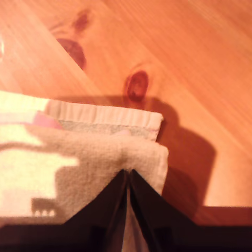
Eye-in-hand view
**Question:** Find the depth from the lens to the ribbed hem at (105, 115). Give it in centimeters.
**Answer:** 15.8 centimeters

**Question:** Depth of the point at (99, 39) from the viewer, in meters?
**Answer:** 0.178 meters

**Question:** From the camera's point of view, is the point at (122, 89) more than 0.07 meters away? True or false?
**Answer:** true

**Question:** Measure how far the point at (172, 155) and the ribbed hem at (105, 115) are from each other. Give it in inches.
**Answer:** 2.0 inches

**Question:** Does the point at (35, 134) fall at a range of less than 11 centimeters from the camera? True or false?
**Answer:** false

